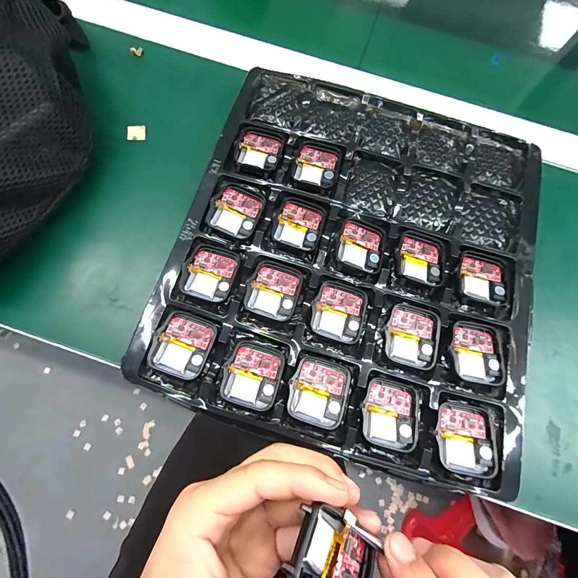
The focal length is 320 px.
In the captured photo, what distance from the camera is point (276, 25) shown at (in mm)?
1073

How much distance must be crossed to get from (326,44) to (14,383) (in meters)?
1.45

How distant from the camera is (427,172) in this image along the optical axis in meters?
0.27

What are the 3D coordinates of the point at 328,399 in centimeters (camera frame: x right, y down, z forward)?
(2.7, 7.4, 21.9)

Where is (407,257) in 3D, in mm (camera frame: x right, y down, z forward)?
(90, -24, 247)

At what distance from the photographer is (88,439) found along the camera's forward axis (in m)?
0.83

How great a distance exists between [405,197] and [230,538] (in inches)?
10.43

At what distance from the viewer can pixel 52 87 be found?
0.23m

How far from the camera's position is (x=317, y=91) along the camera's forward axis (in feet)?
0.95

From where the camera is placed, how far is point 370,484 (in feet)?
2.86

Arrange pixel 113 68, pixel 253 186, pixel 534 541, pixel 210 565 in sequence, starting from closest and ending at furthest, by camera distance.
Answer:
pixel 210 565 < pixel 253 186 < pixel 113 68 < pixel 534 541

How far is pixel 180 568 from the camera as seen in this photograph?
0.15 meters

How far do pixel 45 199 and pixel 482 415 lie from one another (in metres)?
0.35

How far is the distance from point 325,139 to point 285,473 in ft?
0.82

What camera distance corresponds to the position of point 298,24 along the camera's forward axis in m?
1.08

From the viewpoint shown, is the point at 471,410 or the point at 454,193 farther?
the point at 454,193

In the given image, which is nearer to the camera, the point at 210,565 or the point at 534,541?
the point at 210,565

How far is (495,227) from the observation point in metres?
0.26

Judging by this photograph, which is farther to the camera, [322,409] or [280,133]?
[280,133]

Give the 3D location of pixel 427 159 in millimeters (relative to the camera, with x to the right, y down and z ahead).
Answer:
(118, -111, 276)

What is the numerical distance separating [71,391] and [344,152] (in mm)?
953

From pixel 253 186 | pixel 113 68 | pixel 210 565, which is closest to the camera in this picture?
pixel 210 565

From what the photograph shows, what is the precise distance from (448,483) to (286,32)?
134.7 centimetres
